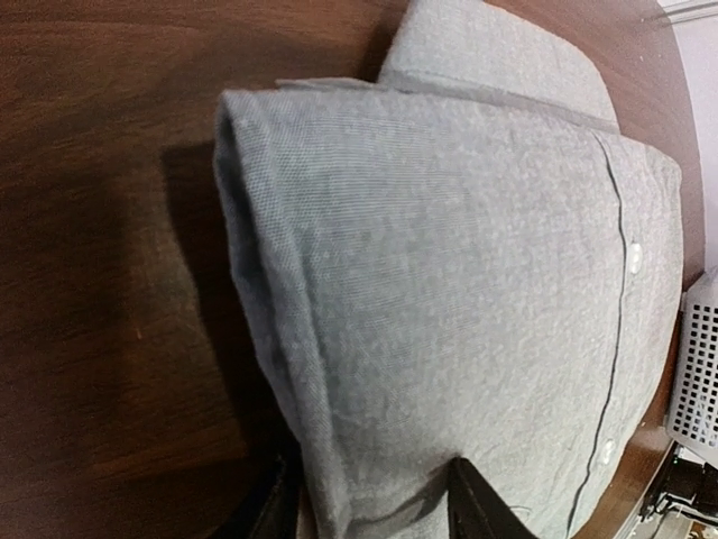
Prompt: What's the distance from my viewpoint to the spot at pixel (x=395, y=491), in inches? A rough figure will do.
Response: It's roughly 3 in from the lens.

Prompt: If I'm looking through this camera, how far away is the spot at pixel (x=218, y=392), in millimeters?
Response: Roughly 84 mm from the viewpoint.

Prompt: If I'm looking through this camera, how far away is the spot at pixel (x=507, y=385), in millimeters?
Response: It's roughly 97 mm from the lens.

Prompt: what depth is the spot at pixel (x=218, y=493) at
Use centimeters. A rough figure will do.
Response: Approximately 8 cm.

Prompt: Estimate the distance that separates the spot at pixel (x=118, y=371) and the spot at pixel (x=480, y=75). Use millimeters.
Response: Around 131 mm.

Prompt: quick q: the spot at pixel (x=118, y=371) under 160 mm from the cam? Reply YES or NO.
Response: YES.

